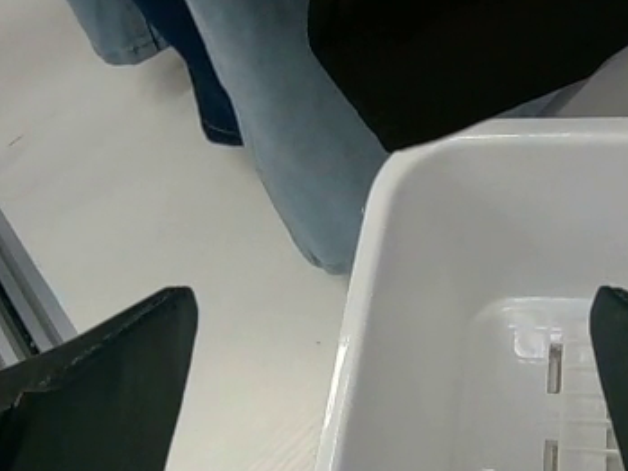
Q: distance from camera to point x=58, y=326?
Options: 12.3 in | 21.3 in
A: 21.3 in
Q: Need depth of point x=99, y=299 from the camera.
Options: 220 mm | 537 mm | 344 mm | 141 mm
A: 537 mm
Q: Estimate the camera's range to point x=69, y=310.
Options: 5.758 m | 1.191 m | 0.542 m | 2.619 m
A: 0.542 m
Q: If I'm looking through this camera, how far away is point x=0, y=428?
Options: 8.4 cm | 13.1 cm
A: 8.4 cm
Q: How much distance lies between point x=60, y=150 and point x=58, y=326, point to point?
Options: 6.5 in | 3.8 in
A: 6.5 in
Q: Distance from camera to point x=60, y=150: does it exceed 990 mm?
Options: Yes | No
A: No
